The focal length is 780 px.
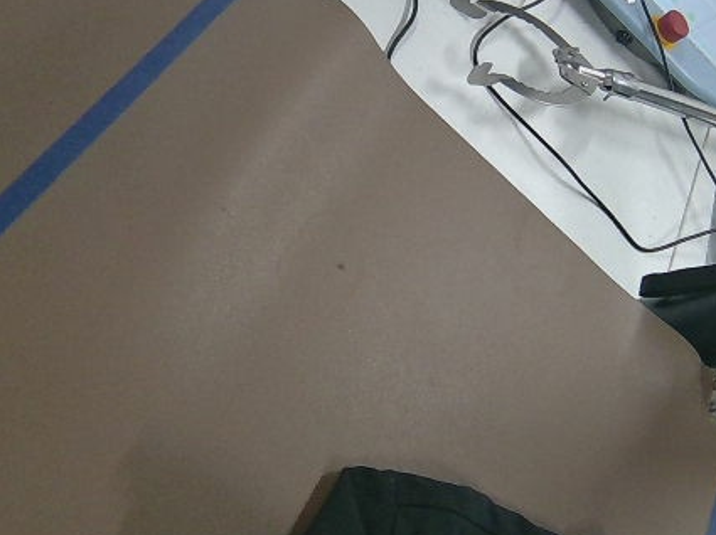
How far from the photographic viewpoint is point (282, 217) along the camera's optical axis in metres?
0.360

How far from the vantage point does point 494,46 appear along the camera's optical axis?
638 mm

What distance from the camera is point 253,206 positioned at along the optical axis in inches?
13.93

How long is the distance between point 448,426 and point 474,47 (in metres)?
0.357

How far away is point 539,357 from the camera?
1.369 ft

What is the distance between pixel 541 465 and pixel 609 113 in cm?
40.5

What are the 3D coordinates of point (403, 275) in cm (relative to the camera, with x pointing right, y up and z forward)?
(2.3, -0.4, 38.6)

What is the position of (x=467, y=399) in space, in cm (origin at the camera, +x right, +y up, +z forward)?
(5.4, -6.5, 38.6)

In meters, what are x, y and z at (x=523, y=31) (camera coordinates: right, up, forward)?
(0.142, 0.205, 0.663)

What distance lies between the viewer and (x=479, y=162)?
0.436m

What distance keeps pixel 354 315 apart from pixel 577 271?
0.157 metres

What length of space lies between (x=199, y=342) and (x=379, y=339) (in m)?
0.086

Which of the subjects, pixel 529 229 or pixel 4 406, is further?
pixel 529 229

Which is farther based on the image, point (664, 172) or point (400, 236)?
point (664, 172)

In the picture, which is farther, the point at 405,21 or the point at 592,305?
the point at 405,21

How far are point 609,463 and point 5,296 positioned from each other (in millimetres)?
308

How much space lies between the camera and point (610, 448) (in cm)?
42.6

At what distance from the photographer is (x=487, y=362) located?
15.67 inches

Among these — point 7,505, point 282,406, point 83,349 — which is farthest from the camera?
point 282,406

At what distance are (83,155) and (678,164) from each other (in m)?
0.585

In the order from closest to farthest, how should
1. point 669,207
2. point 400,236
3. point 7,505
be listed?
point 7,505
point 400,236
point 669,207

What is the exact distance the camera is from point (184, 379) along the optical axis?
0.316 metres

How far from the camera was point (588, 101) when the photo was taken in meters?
0.682
